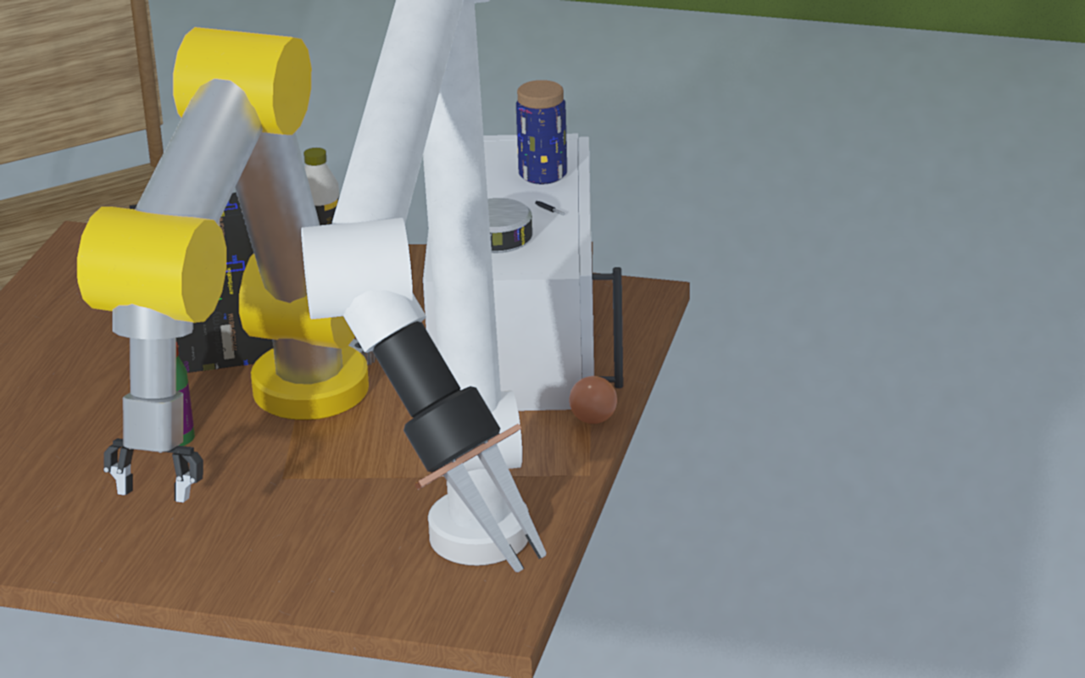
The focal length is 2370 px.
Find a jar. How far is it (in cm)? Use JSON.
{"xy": [542, 132], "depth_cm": 294.1}
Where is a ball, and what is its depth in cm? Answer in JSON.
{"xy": [592, 399], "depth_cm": 279.3}
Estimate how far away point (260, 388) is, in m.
2.859
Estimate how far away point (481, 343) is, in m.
2.496
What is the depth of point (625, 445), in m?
2.811
